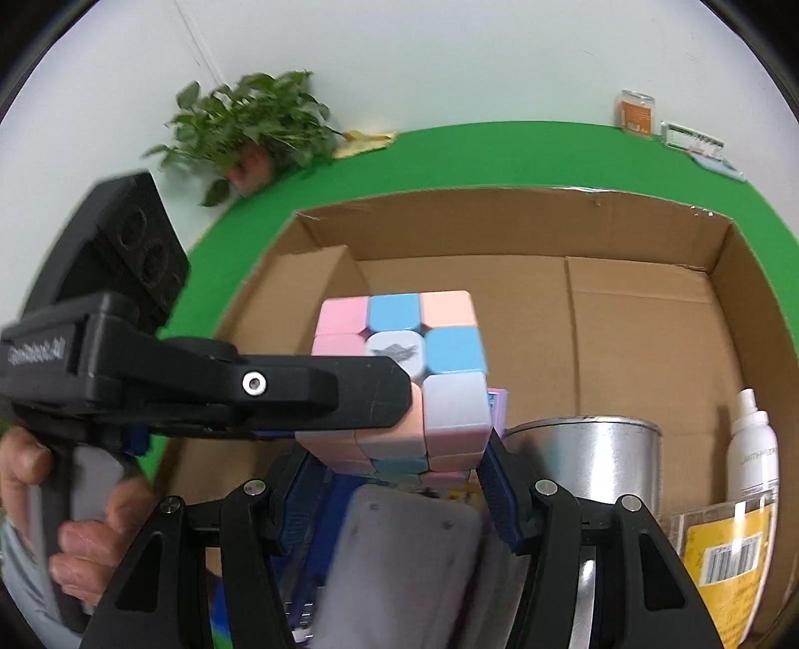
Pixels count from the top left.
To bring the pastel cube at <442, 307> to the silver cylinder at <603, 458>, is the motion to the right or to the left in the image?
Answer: Right.
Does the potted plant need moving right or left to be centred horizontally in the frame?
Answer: Right.
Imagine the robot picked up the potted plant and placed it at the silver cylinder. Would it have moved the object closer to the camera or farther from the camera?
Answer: Closer.
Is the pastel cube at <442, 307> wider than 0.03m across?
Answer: No.
